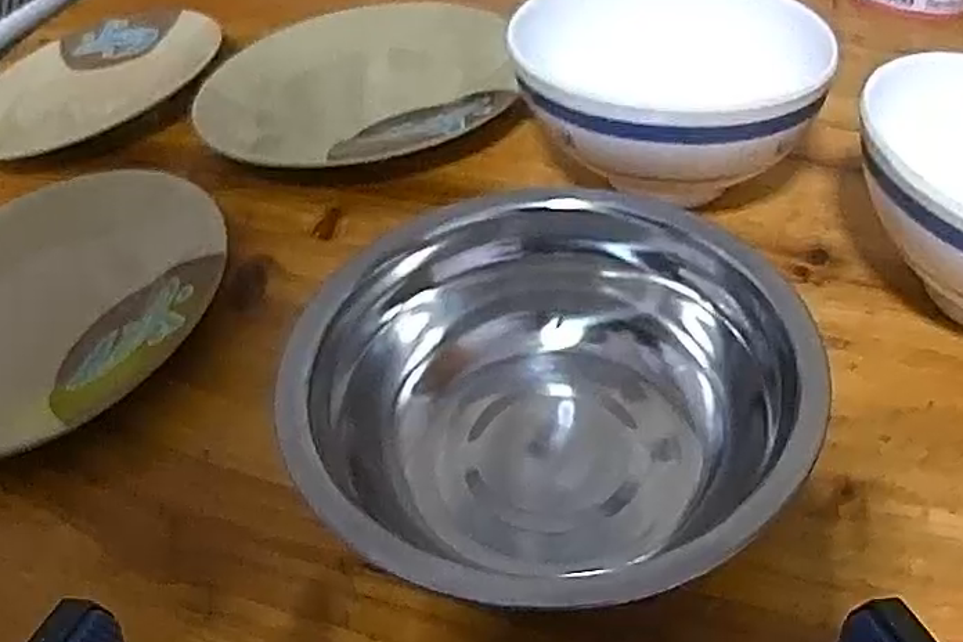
Input: Would the steel bowl located at x=548, y=397 go between two walls 60 mm apart? (Y/N)
Output: N
